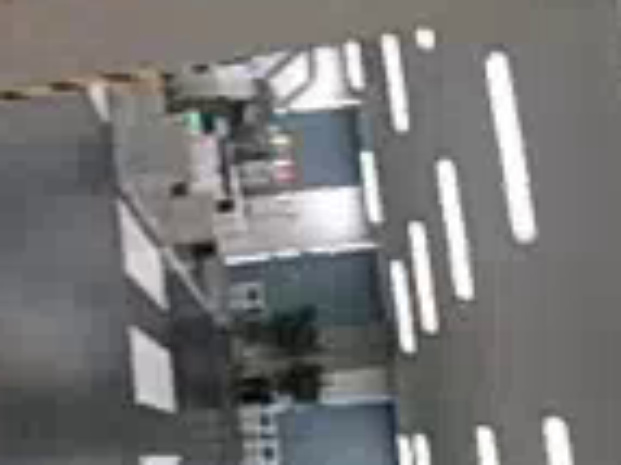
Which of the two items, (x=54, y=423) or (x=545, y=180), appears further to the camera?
(x=545, y=180)

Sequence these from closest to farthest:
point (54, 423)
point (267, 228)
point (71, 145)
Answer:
point (54, 423), point (71, 145), point (267, 228)

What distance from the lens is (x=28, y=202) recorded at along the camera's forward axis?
14.172 ft

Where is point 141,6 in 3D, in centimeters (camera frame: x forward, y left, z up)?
(256.5, 46.3, 61.7)

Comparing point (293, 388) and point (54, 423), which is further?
point (293, 388)

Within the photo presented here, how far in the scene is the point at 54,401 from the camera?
4.33 meters

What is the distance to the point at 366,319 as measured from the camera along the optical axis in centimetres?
1184.1

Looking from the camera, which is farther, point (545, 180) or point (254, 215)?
point (254, 215)

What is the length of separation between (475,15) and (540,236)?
11.883 feet

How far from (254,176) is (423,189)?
1.87 m

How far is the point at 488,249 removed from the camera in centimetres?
786.0

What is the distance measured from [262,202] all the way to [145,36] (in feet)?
27.53

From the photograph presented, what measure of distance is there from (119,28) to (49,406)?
217.2 centimetres

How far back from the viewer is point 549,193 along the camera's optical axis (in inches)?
239.42

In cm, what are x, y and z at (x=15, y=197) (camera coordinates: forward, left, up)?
(409.8, 132.1, 16.4)

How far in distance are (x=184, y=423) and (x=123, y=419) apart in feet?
9.60

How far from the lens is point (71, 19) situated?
2566mm

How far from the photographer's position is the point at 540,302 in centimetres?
654.5

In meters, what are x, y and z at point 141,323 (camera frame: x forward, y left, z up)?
(7.193, 1.307, -0.700)

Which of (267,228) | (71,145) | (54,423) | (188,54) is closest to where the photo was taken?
(188,54)

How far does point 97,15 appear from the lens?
8.447 feet

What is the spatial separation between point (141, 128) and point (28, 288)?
10.785ft

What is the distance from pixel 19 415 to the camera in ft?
12.21
